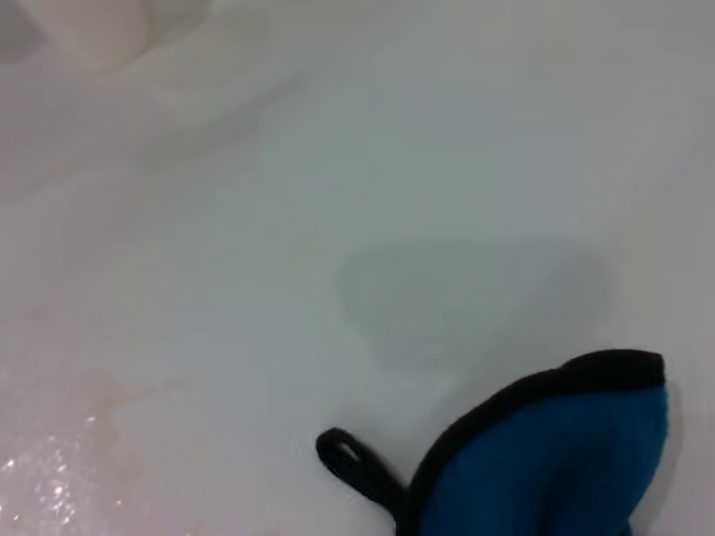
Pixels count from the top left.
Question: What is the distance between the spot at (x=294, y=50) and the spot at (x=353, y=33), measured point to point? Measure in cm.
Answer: 3.3 centimeters.

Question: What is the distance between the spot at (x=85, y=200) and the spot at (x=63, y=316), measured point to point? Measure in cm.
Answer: 6.1 centimeters.

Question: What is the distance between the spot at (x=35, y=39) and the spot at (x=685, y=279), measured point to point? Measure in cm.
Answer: 37.9 centimeters.

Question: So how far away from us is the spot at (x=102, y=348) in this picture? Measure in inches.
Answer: 12.3 inches.

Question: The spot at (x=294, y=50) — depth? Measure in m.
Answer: 0.372 meters.

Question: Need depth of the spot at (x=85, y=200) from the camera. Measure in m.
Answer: 0.347 meters.

